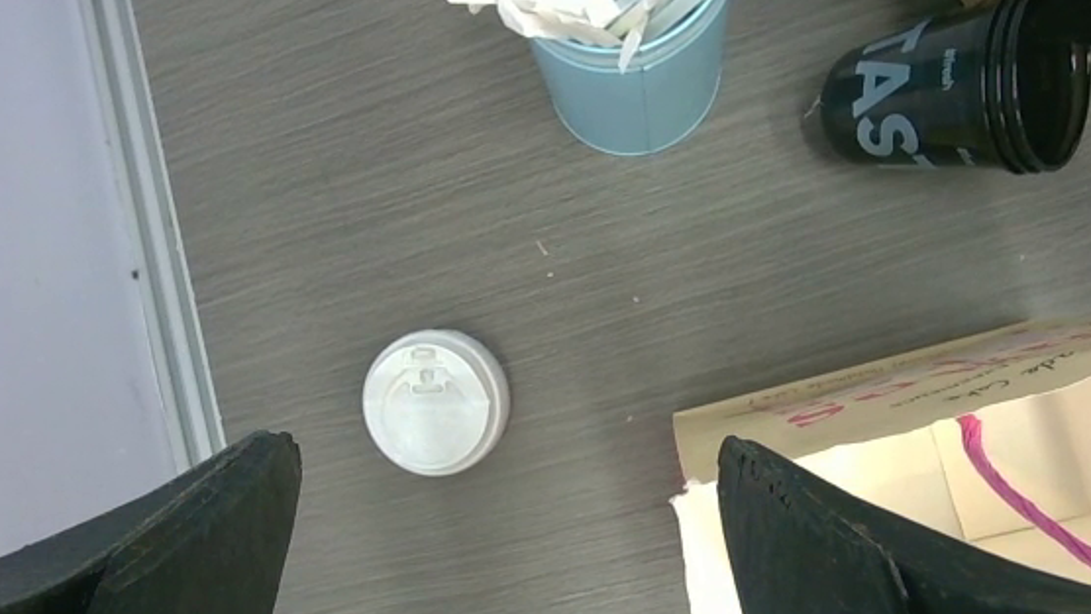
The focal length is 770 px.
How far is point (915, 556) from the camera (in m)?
0.09
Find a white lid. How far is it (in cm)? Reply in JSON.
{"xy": [436, 389], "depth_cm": 46.6}
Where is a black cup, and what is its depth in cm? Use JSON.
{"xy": [964, 89], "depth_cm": 34.2}
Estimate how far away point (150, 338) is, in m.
0.58
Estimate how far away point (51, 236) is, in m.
0.52
